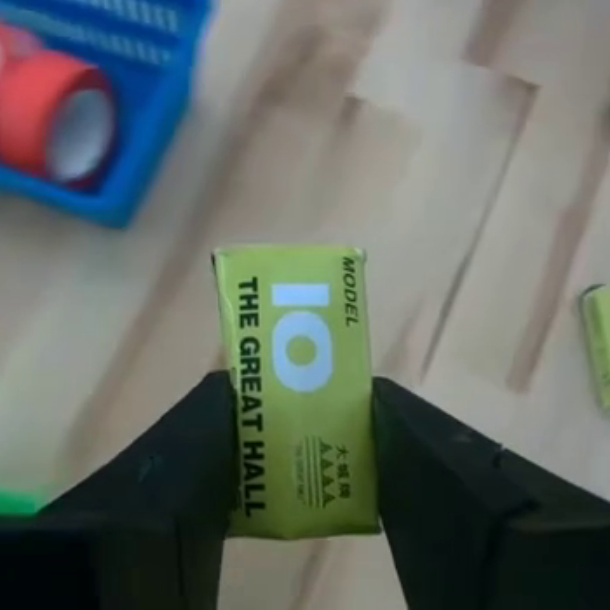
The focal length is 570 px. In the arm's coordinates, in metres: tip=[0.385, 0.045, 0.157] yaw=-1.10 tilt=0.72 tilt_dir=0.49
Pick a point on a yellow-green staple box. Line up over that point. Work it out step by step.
Yellow-green staple box: at (295, 393)
Going straight down, the gripper lands at: (301, 399)
Error right in the picture ~ -0.002 m
Error up in the picture ~ -0.001 m
Picture right, in the arm's axes = (cos(yaw), sin(yaw)) = (cos(-1.10), sin(-1.10)) = (0.454, -0.891)
Picture up, in the arm's axes = (-sin(yaw), cos(yaw)) = (0.891, 0.454)
Move = error right * picture right + error up * picture up = -0.002 * (0.454, -0.891) + (-0.001) * (0.891, 0.454) = (-0.002, 0.001) m
New position = tip + move = (0.385, 0.045) + (-0.002, 0.001) = (0.383, 0.046) m
Length of the move = sqrt((-0.002)**2 + 0.001**2) = 0.002 m
Lined up to begin with (within 0.02 m)? 0.002 < 0.02, so yes
